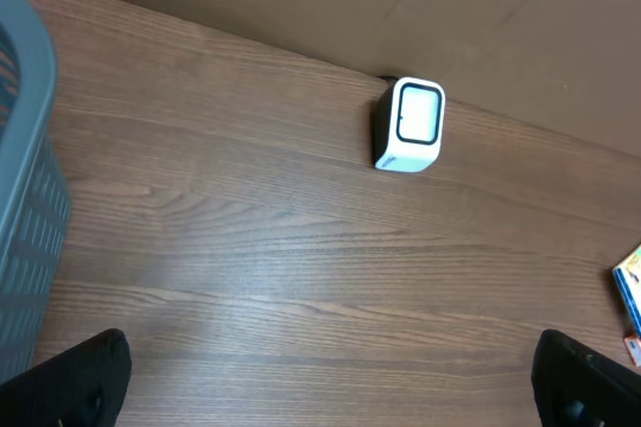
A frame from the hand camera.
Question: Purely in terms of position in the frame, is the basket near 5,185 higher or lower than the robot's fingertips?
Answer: higher

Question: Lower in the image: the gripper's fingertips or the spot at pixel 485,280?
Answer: the gripper's fingertips

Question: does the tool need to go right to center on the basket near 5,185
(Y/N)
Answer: N

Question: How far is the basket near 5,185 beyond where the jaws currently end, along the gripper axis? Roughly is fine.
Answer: about 0.11 metres

